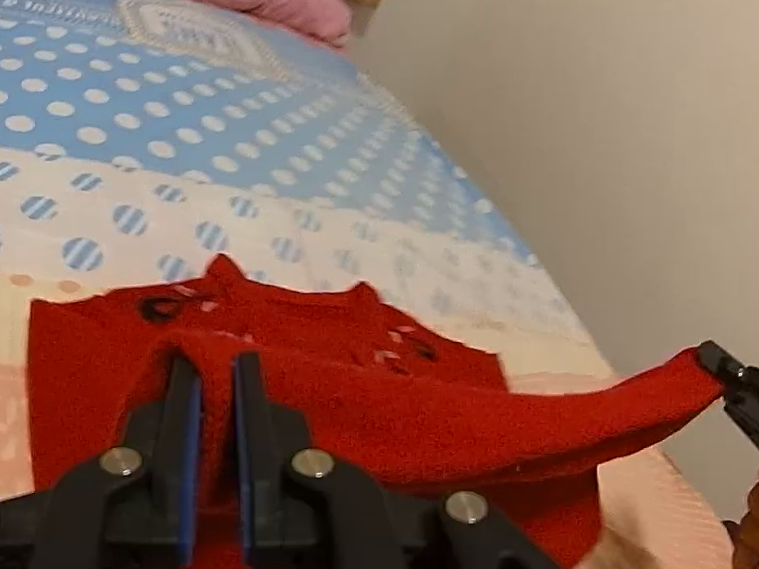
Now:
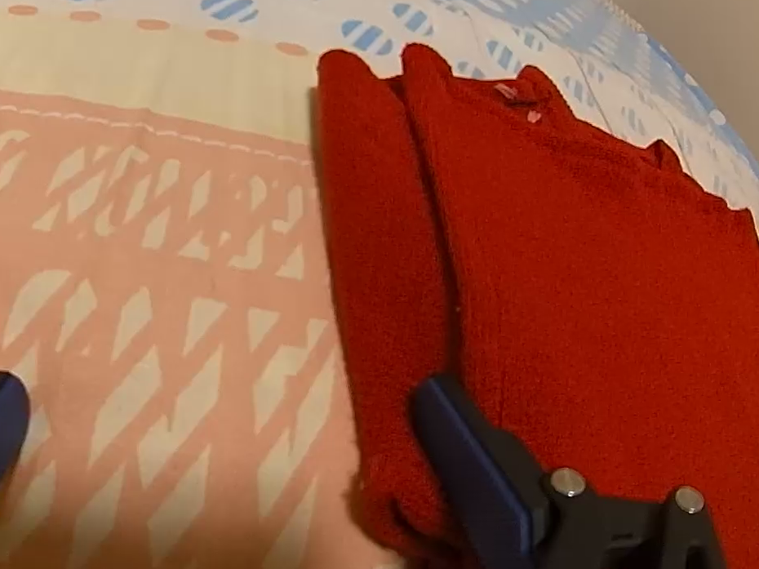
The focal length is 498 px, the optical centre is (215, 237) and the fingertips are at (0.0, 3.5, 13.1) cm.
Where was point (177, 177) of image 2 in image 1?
out of view
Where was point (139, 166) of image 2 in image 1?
out of view
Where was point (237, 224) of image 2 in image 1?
out of view
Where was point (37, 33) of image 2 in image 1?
out of view
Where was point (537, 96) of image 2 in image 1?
[218, 286]
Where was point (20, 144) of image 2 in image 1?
out of view
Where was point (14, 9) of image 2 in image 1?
out of view
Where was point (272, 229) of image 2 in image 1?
out of view
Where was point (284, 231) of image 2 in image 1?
[4, 430]
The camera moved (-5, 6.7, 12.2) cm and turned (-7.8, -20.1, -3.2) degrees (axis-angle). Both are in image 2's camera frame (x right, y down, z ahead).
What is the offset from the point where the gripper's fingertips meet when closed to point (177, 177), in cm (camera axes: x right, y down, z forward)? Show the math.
Same point in image 1: out of view, so can't triangulate
Estimated depth ≈ 15.7 cm
Right of the camera = (x − centre x) × depth / focal length = (177 − 215) × 15.7 / 498 = -1.2 cm
Down from the camera = (y − centre y) × depth / focal length = (177 − 237) × 15.7 / 498 = -1.9 cm
Offset = (right, down, depth) − fingertips = (-1.2, -1.9, 15.7) − (0.0, 3.5, 13.1) = (-1.2, -5.4, 2.6) cm
Is that point where the fingertips would close? no
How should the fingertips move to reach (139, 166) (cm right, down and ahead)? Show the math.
Same point in image 1: out of view, so can't triangulate
Estimated depth ≈ 15.7 cm
Right of the camera = (x − centre x) × depth / focal length = (139 − 215) × 15.7 / 498 = -2.4 cm
Down from the camera = (y − centre y) × depth / focal length = (166 − 237) × 15.7 / 498 = -2.2 cm
Offset = (right, down, depth) − fingertips = (-2.4, -2.2, 15.7) − (0.0, 3.5, 13.1) = (-2.4, -5.7, 2.6) cm
Is that point where the fingertips would close? no
